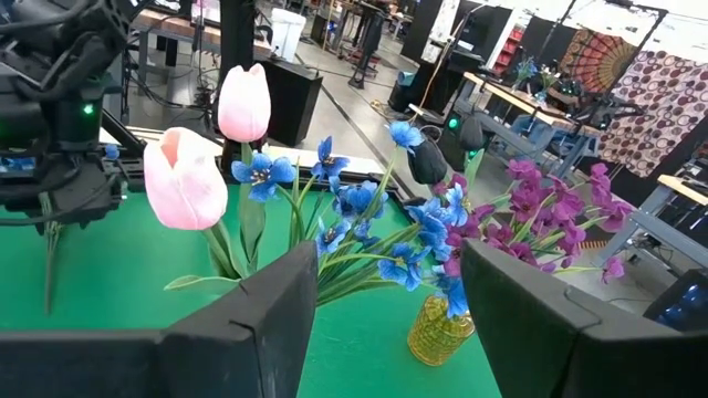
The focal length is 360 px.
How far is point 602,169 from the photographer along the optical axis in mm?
352

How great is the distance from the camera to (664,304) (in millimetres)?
2163

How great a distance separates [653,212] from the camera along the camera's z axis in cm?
280.3

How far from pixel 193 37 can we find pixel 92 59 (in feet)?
4.926

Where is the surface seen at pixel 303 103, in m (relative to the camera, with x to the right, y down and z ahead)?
(-0.359, -0.676, 2.623)

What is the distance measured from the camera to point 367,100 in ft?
15.252

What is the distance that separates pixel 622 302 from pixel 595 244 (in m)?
0.715

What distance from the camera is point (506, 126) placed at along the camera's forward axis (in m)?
3.467

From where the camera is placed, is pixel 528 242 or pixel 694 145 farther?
pixel 694 145

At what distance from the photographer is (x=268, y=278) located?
0.253ft

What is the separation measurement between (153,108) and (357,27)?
12.425 feet

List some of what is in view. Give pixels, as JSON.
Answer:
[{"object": "yellow glass vase", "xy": [436, 330]}]

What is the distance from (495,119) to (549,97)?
1.711 feet

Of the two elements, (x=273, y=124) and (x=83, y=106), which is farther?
(x=273, y=124)

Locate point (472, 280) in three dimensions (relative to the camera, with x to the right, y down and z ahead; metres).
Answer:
(0.032, 0.023, 0.096)

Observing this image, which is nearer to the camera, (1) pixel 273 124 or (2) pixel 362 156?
(1) pixel 273 124

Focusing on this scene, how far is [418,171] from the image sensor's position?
34.0 cm

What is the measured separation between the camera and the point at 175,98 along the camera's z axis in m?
2.417
